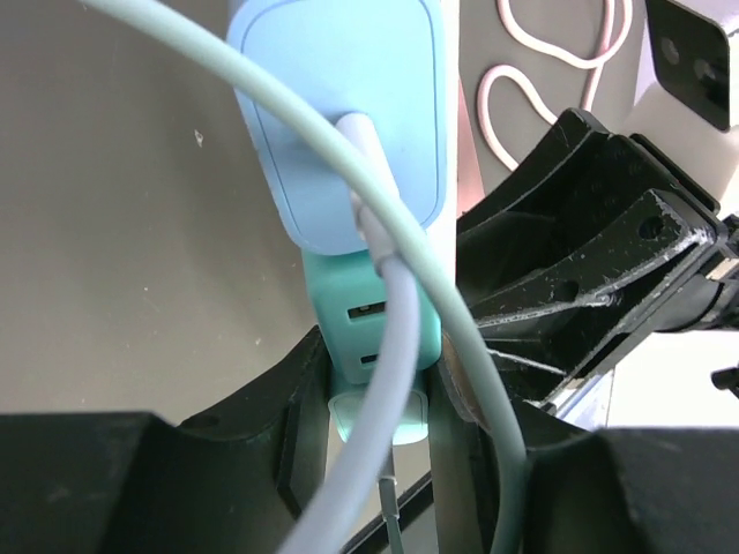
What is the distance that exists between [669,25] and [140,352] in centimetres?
23.7

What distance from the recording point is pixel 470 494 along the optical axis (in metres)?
0.071

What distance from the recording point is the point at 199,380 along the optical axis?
0.735ft

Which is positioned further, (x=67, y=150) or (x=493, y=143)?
(x=493, y=143)

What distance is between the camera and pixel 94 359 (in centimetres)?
18.8

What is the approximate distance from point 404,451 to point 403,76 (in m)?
0.338

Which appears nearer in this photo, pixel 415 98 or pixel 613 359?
pixel 415 98

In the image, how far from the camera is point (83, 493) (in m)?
0.032

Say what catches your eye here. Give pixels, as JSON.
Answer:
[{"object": "pale rubber cable", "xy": [393, 290]}, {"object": "teal plastic plug block", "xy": [375, 329]}]

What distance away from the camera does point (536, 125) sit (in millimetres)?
377

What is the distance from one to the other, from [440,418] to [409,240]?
0.184 feet

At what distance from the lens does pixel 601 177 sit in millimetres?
176

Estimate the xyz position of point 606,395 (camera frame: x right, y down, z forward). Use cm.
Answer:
(36.6, 18.6, 70.7)

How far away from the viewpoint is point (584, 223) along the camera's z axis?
7.18 inches

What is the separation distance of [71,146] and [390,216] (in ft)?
0.519

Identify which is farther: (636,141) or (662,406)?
(662,406)

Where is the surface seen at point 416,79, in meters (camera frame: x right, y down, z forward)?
(0.007, -0.034, 0.076)

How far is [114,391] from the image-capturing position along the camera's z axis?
0.197m
